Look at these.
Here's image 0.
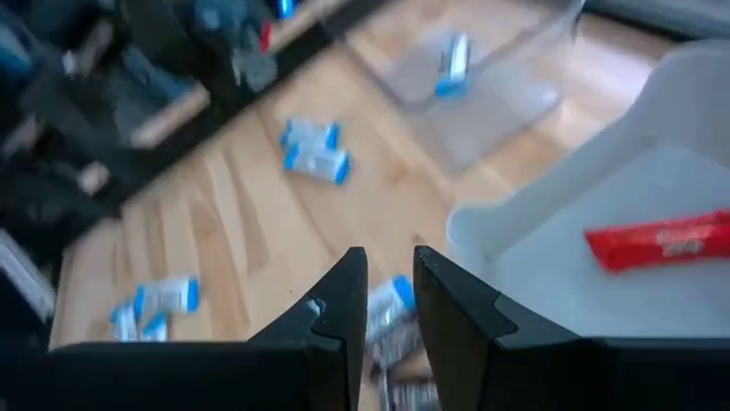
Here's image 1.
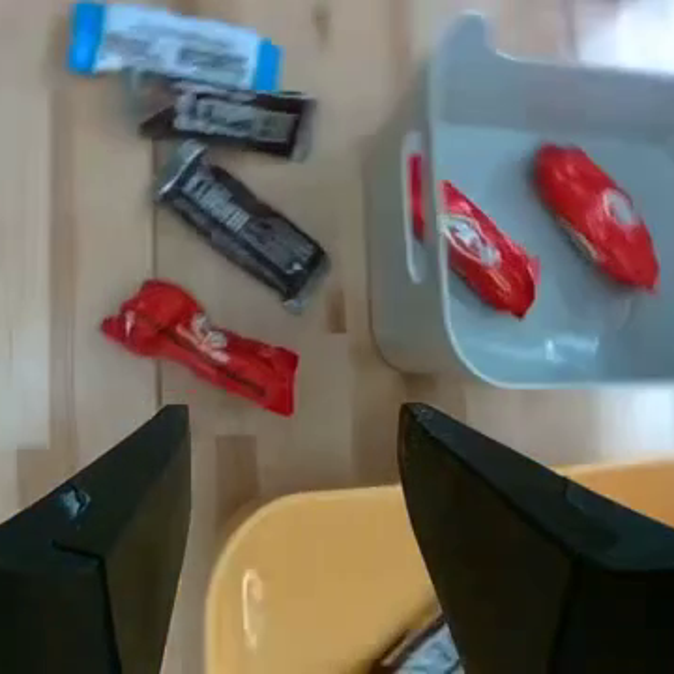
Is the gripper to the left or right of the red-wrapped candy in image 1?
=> right
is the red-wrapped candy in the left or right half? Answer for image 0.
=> right
